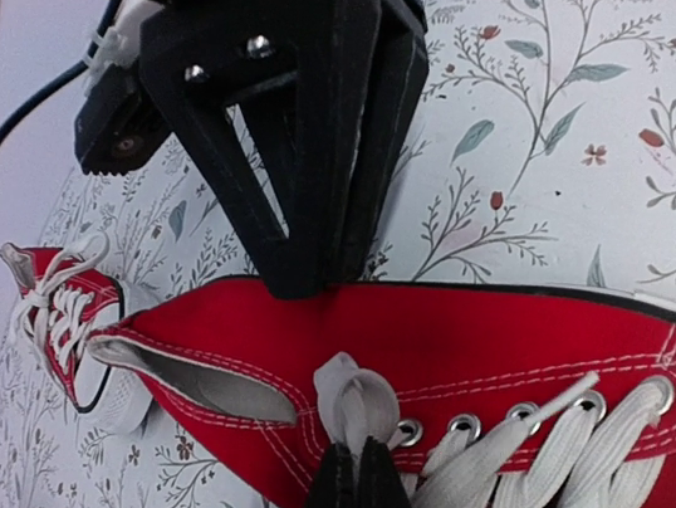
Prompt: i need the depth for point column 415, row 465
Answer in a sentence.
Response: The distance from the camera to point column 415, row 465 comes out to 99 mm.

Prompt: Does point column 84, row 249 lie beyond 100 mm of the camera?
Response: Yes.

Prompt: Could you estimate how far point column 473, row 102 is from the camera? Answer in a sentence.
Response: In this image, the depth of point column 473, row 102 is roughly 187 mm.

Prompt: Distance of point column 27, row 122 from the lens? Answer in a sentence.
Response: The distance between the lens and point column 27, row 122 is 449 mm.

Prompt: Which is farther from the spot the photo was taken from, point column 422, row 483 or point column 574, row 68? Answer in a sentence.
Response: Of point column 422, row 483 and point column 574, row 68, the one with the larger depth is point column 574, row 68.

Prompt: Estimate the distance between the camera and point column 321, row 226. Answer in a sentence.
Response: Relative to the camera, point column 321, row 226 sits at a depth of 102 mm.

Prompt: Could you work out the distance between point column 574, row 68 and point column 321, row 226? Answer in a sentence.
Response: The actual distance between point column 574, row 68 and point column 321, row 226 is close to 149 mm.

